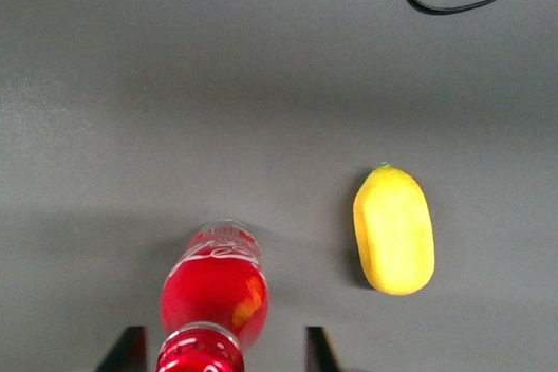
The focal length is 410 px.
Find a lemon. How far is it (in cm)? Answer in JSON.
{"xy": [393, 230], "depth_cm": 26.2}
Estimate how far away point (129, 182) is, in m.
0.296
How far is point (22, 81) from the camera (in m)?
0.288
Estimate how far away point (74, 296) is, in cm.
30.4
